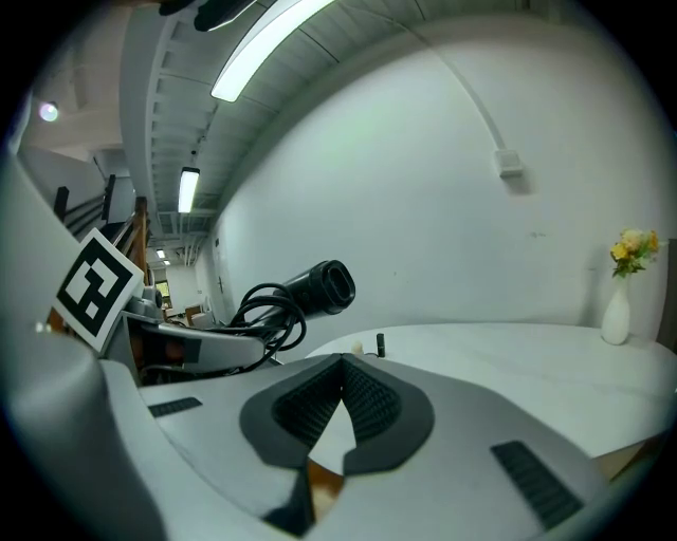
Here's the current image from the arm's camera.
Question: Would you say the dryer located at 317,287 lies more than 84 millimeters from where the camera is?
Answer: Yes

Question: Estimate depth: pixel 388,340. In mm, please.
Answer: 517 millimeters

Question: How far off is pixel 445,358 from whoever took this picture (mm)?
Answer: 352 millimeters

